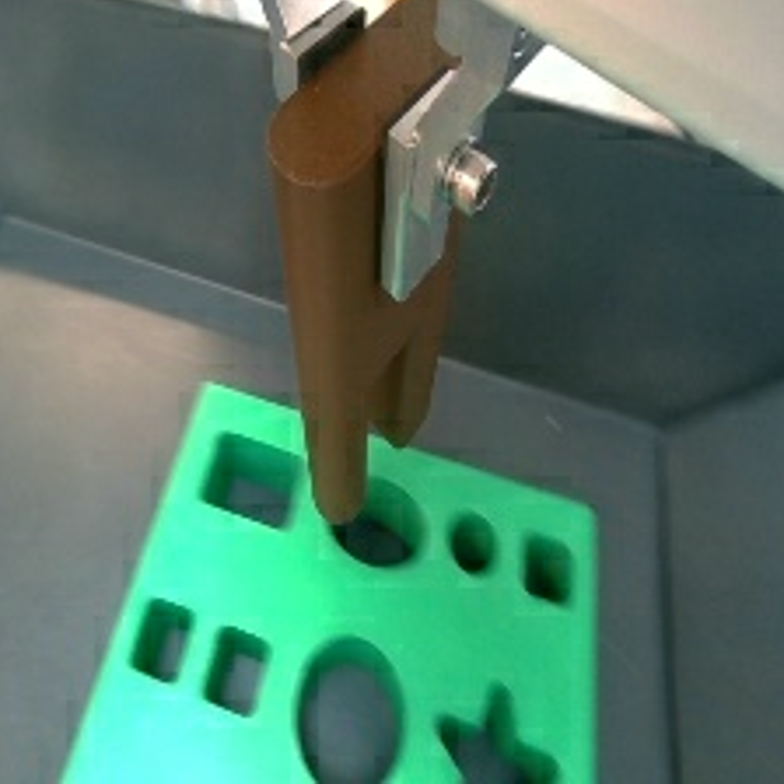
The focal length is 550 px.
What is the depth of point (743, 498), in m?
0.32
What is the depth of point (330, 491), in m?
0.21
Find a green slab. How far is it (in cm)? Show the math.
Pixel: (484, 621)
Edges: (134, 584), (593, 584)
Size in pixels = 593 - 134 = 459 px
Actual size: about 24.1 cm
Depth = focal length * actual size / size in pixels = 550 * 24.1 / 459 = 28.9 cm
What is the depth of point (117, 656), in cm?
26.7
